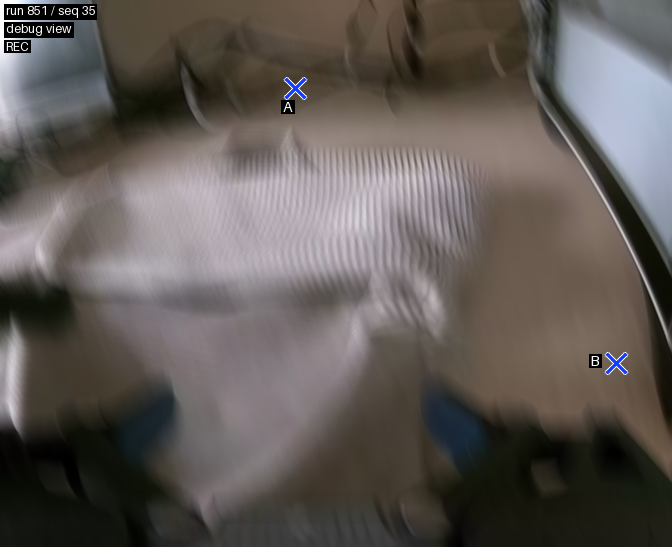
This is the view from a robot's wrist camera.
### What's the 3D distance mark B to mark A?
roughly 42.2 centimetres

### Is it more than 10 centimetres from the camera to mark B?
yes

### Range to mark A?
roughly 46.0 centimetres

